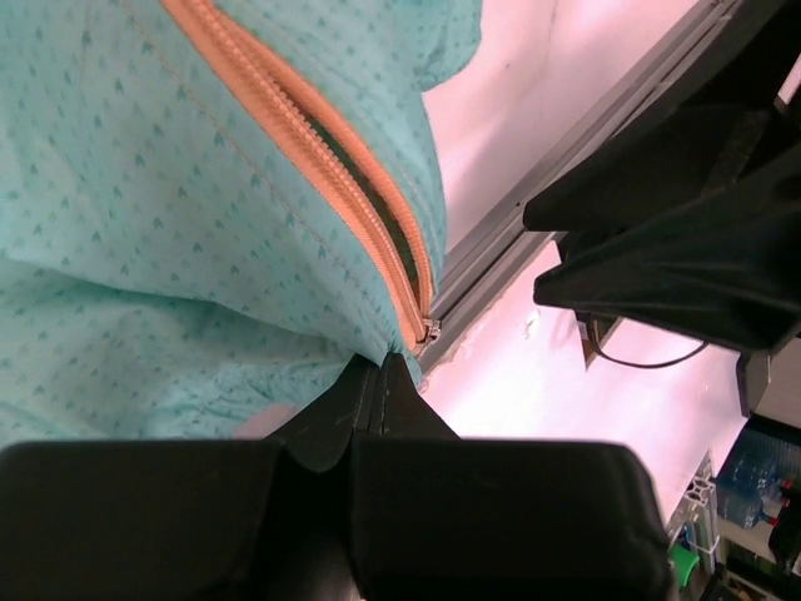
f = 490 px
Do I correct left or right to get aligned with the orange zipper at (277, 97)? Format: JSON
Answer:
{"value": "left"}
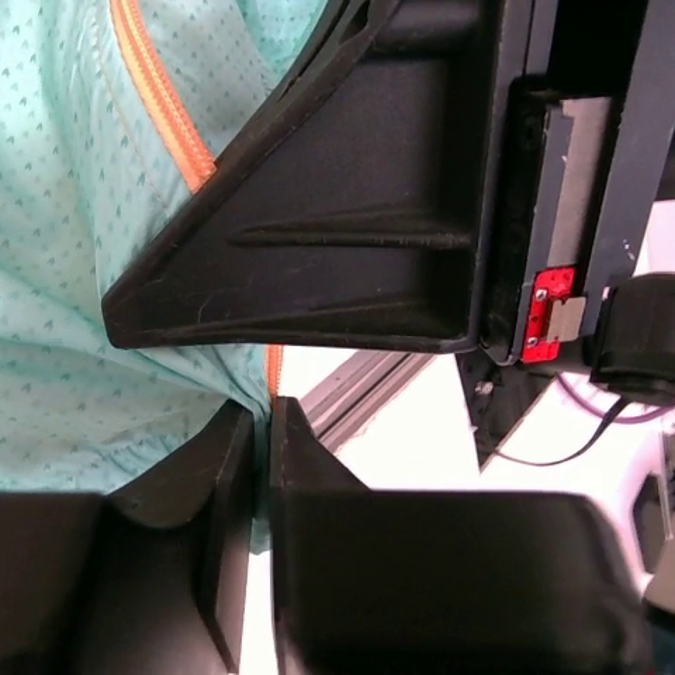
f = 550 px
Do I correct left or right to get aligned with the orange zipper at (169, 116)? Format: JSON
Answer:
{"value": "left"}
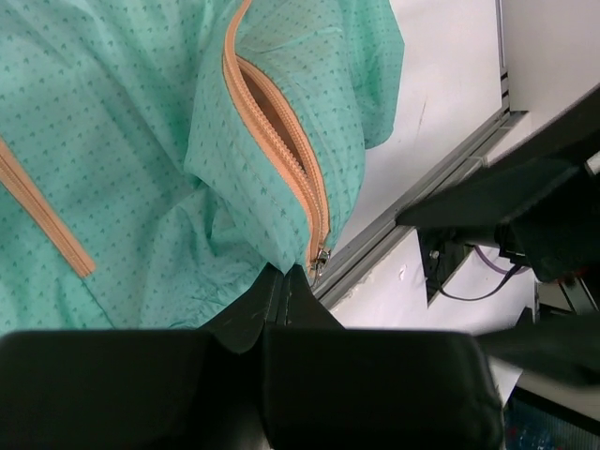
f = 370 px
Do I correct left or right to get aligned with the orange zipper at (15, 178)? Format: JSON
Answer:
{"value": "left"}
